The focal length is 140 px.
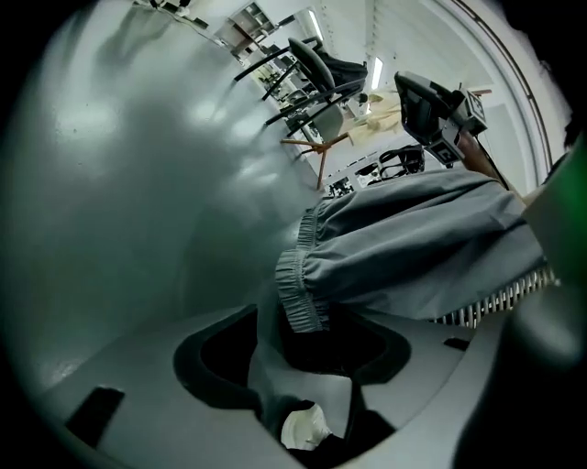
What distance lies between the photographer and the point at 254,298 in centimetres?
24.3

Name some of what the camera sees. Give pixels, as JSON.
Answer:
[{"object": "grey garment", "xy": [412, 242]}]

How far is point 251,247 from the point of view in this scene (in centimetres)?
28.4

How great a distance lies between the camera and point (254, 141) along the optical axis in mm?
459

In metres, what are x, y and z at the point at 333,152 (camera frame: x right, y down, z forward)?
(0.340, -0.712, 1.026)

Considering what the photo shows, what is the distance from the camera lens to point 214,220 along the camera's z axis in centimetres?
22.9

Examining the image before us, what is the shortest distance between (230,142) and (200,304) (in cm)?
41.5

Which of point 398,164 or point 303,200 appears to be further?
point 398,164

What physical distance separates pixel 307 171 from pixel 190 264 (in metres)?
0.993

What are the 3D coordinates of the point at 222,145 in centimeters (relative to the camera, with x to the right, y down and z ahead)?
(-18.6, -24.6, 30.5)

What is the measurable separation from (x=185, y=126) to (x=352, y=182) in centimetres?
126.6

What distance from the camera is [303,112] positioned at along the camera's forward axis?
1155 mm

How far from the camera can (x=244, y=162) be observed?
362 millimetres

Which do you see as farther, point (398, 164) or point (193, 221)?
point (398, 164)

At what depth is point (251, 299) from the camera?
23.7 centimetres

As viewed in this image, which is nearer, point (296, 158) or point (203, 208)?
point (203, 208)

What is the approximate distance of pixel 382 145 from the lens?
2.839 feet

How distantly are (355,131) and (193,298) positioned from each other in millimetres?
979
